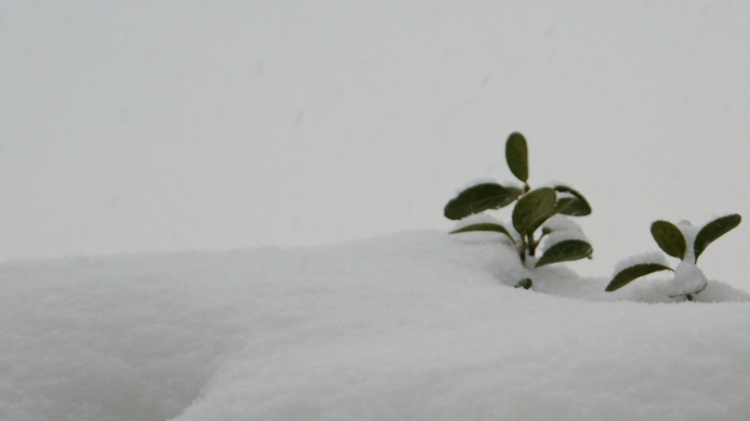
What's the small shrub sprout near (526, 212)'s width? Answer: 2.2 inches
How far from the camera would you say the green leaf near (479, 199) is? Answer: 15.7 inches
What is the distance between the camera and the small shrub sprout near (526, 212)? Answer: 14.8 inches
